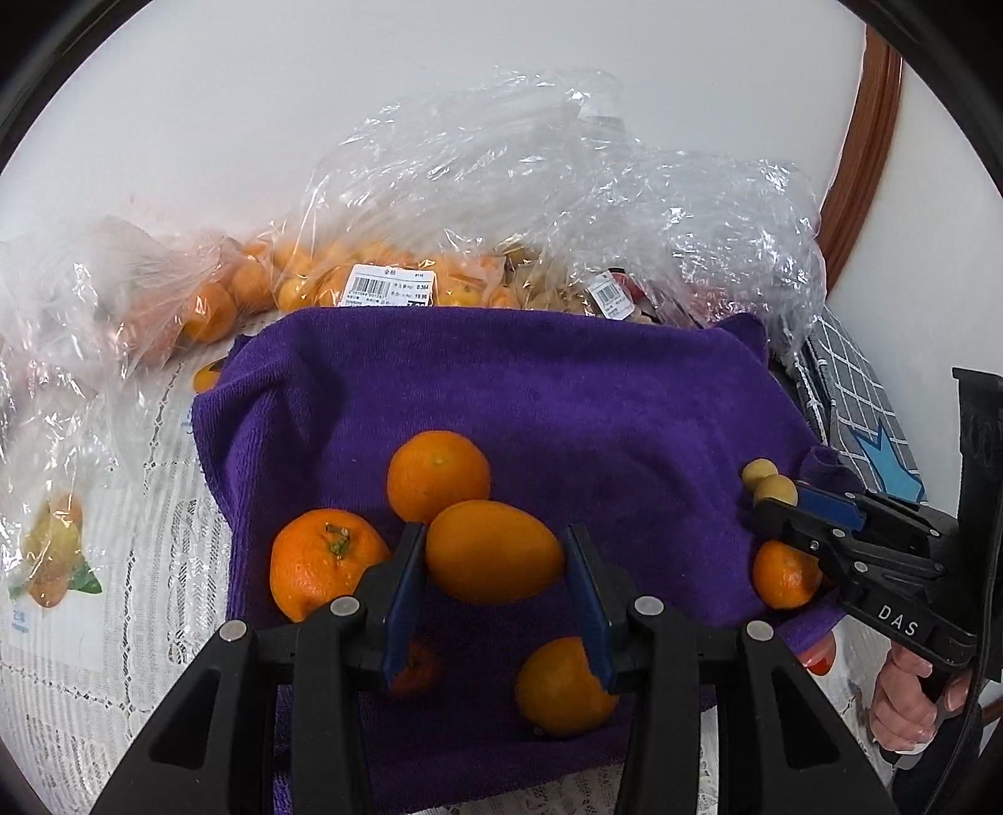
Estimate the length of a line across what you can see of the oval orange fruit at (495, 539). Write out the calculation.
True size ≈ 3.0 cm
Edge pixels: (495, 501), (495, 605)
Size in pixels = 605 - 501 = 104 px
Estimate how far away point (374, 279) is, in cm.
22.5
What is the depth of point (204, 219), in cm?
21.9
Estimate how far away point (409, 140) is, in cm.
21.4
